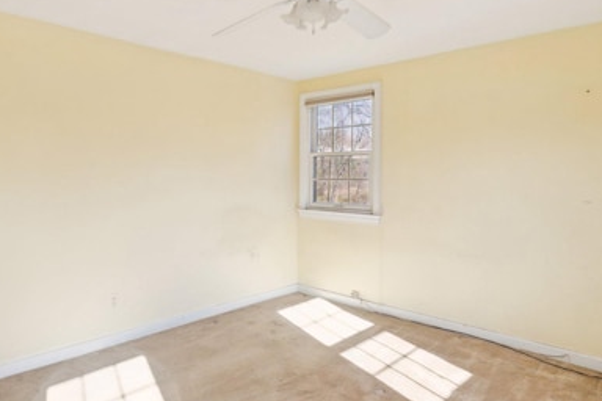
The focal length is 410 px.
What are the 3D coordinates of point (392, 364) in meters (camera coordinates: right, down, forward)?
(0.62, 1.17, 3.13)

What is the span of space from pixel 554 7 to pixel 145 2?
2.56 metres

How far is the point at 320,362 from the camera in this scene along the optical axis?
309 centimetres

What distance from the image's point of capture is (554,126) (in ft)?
10.9

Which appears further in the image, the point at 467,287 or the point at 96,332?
the point at 467,287

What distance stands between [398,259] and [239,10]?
2.68 metres

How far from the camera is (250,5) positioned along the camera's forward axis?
2.51 meters

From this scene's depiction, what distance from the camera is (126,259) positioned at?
3.17 metres

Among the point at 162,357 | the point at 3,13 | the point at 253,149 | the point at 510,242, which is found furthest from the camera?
the point at 253,149

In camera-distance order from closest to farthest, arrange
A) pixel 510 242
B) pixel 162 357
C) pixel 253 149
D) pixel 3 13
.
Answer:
pixel 3 13 < pixel 162 357 < pixel 510 242 < pixel 253 149

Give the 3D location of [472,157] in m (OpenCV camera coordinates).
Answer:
(1.38, -0.37, 3.68)

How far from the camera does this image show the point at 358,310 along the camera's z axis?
4250 mm

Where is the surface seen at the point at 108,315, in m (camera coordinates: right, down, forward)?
(-1.54, 0.91, 3.07)

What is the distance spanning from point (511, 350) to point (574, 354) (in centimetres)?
38

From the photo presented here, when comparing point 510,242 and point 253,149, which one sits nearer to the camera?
point 510,242

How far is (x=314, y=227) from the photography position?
15.4ft

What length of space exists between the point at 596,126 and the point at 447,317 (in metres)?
1.85

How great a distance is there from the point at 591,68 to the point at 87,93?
3.60m

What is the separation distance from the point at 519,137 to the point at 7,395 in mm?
4022

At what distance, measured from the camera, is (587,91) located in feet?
10.5

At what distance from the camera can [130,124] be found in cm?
313

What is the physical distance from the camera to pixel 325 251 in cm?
461

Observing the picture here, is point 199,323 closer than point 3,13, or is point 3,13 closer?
point 3,13
